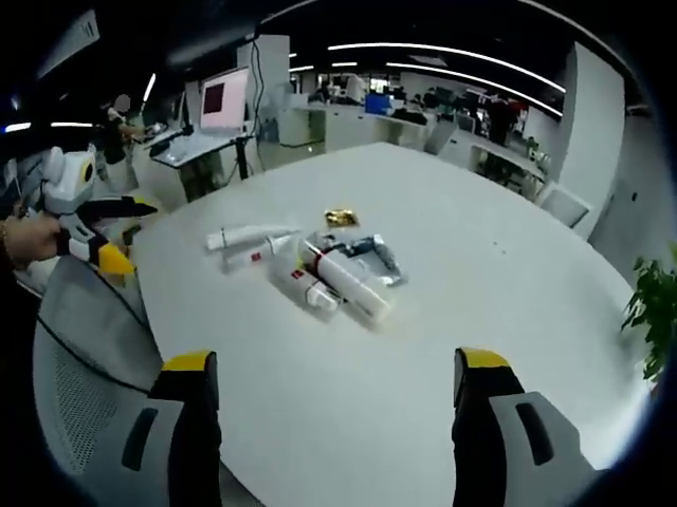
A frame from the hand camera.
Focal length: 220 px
| 3D distance between point (x=465, y=323) and point (x=342, y=296) | 191 mm |
| farther from viewpoint point (x=397, y=311) vs point (x=403, y=88) | point (x=403, y=88) |
| nearer of point (x=342, y=296) and point (x=473, y=364) | point (x=473, y=364) |
| point (x=311, y=220) distance from lens | 471 mm |
| shallower of point (x=465, y=323) and point (x=152, y=247) | point (x=465, y=323) |
| 3D dist point (x=152, y=247) to point (x=311, y=220) | 380 mm |
